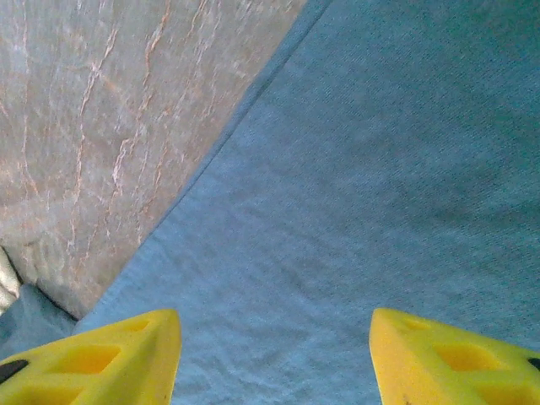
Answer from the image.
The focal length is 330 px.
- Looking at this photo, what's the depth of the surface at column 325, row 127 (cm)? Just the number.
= 11.4
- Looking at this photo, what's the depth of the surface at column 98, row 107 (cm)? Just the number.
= 19.0
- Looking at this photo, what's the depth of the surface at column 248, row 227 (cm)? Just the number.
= 15.2
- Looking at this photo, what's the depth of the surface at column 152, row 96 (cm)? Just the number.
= 16.0
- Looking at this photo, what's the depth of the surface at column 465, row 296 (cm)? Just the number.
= 10.6
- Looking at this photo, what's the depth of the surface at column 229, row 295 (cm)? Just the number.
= 17.8
